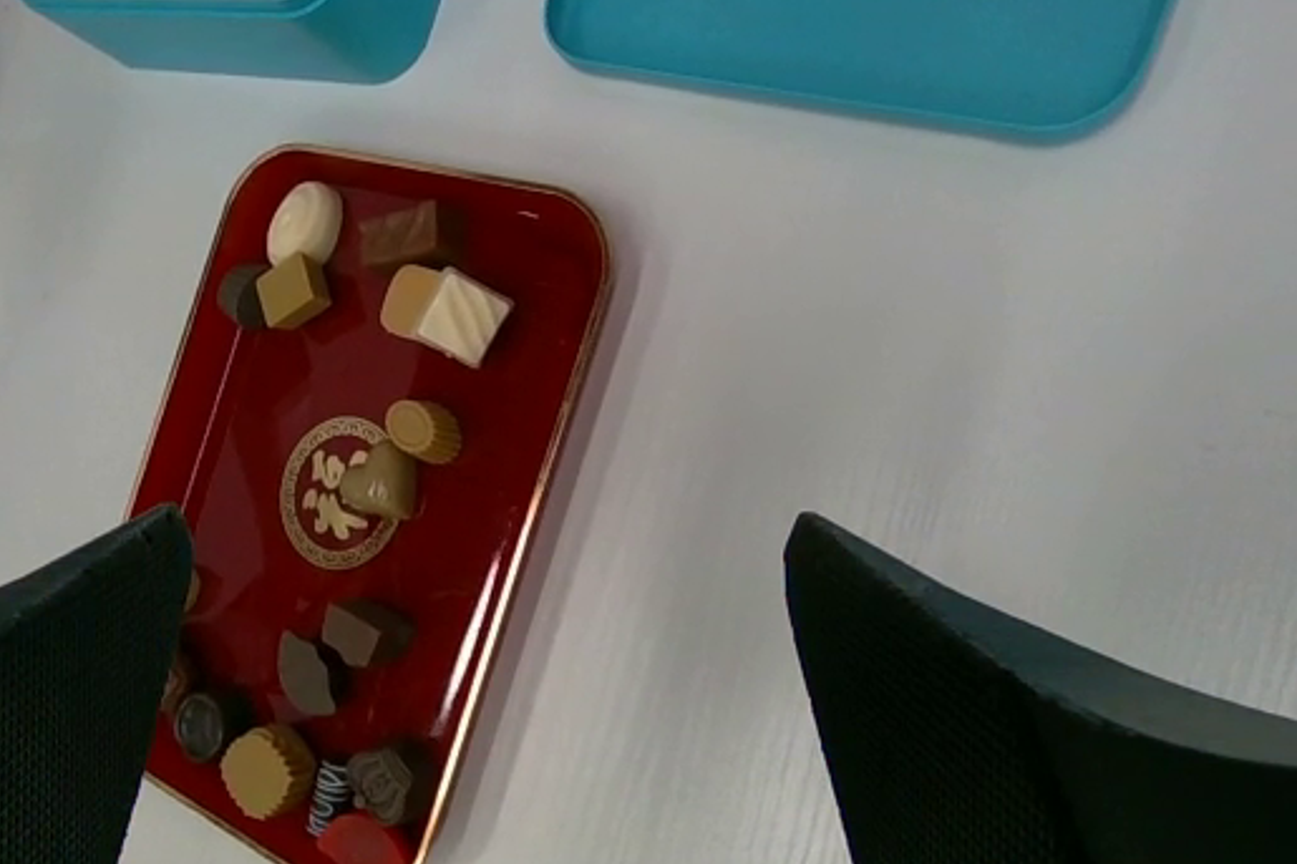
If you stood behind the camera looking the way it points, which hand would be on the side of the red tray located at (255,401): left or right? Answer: left
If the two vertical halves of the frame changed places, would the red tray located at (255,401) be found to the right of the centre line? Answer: yes
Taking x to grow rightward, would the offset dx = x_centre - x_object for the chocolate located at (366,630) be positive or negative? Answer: positive
